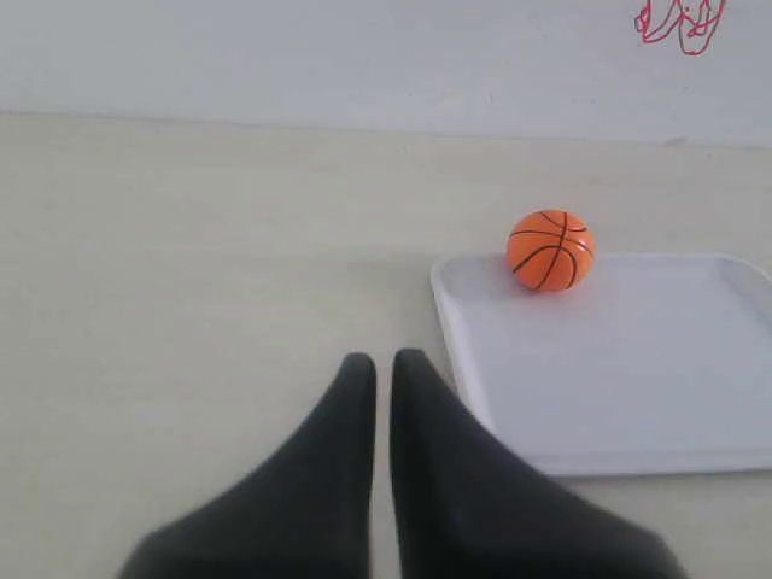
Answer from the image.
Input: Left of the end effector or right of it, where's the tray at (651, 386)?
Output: Right, judging by the image.
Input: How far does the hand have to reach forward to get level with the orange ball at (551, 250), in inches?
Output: Looks like 11.2 in.
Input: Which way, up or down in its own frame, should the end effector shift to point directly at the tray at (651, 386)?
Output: You'd move down.
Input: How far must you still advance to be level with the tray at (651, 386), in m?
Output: That'd be 0.219 m.
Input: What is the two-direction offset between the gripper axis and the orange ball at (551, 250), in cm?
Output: Go 11.4 cm right and 6.3 cm down.
